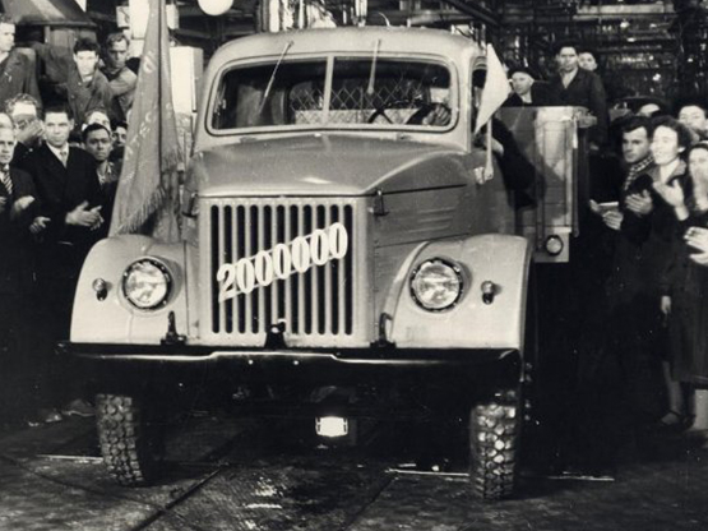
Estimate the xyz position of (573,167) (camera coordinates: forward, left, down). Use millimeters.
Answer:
(8630, -1304, -581)

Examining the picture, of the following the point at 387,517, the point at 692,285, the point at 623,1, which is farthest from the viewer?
the point at 623,1

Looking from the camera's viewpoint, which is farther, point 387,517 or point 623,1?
point 623,1

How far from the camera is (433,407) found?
6.57 m

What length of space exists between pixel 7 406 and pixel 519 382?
3.58m

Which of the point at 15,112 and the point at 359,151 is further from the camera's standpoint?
the point at 15,112

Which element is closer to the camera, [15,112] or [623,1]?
[15,112]

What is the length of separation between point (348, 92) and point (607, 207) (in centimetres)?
220

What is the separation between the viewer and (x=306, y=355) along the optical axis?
20.9ft

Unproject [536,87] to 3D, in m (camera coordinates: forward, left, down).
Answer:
(12.31, -1.55, -1.51)

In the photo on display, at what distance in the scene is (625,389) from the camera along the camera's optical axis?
9.27 metres

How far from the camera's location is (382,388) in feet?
21.4

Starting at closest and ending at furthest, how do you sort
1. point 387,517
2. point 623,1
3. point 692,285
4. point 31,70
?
1. point 387,517
2. point 692,285
3. point 31,70
4. point 623,1

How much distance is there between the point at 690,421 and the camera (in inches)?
332

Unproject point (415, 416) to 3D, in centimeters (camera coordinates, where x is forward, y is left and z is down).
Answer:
(661, -28, 69)

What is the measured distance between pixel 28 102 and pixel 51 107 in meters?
0.37

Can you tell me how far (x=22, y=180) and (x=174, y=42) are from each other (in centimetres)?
301

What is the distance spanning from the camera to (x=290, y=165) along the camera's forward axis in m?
6.71

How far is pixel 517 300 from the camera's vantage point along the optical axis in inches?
255

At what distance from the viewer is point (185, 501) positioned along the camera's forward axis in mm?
6819

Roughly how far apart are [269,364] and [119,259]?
3.54 feet

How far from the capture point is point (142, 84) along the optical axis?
27.0 feet

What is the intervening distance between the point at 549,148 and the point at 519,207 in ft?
1.36
